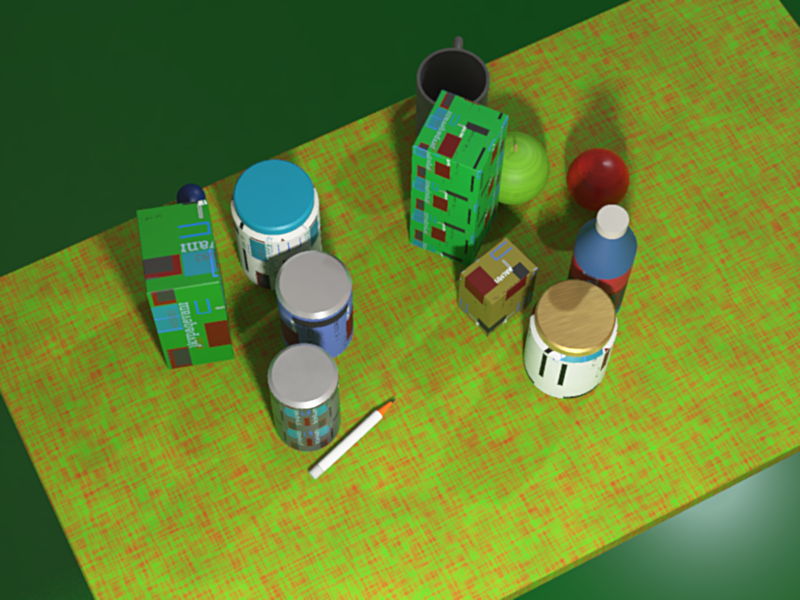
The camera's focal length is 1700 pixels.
Please report the distance between the lens and the pen at (349, 441).
Options: 0.5 metres | 1.7 metres | 0.3 metres | 0.9 metres
Answer: 1.7 metres
Camera-to-point (670, 234) range?
Options: 1.8 metres | 3.9 metres
Answer: 1.8 metres
how far away is point (299, 256) from the camera in this shot
Options: 7.1 metres | 1.7 metres | 3.4 metres | 14.7 metres
Answer: 1.7 metres
Give me the range from the camera to the jar at (570, 338).
Options: 1.6 metres | 3.5 metres
Answer: 1.6 metres
How far is it from the pen at (349, 441) over to the ball at (190, 194)?
Options: 0.1 metres | 0.3 metres | 0.2 metres
Answer: 0.3 metres
